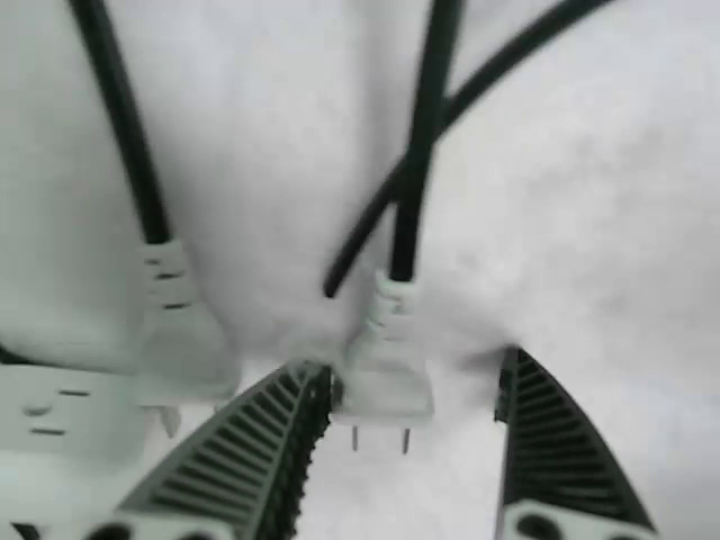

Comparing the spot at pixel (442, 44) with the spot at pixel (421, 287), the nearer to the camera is the spot at pixel (442, 44).
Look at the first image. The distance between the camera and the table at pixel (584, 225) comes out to 10 centimeters.
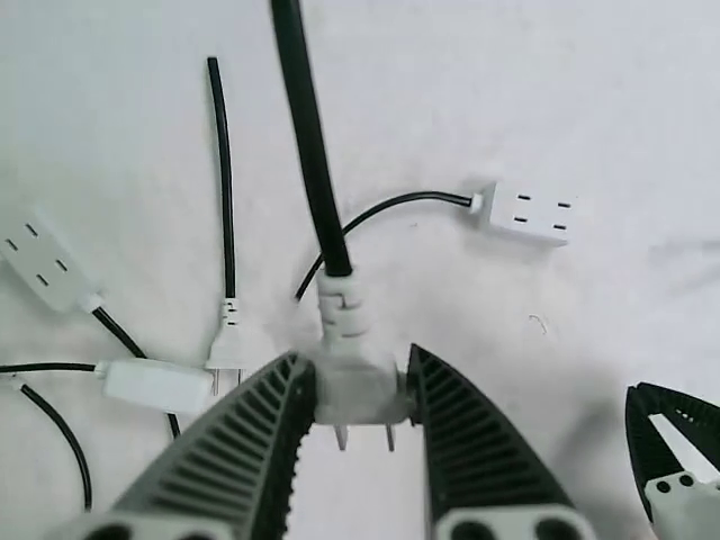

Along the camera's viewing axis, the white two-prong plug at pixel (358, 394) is 12 centimeters out.
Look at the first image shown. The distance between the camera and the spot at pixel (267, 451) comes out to 9 centimeters.
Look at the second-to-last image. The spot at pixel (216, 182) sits 10 centimeters from the camera.
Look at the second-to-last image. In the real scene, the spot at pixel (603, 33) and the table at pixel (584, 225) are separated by 3 centimeters, point to point.
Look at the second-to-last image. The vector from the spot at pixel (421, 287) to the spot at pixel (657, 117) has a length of 5 centimeters.
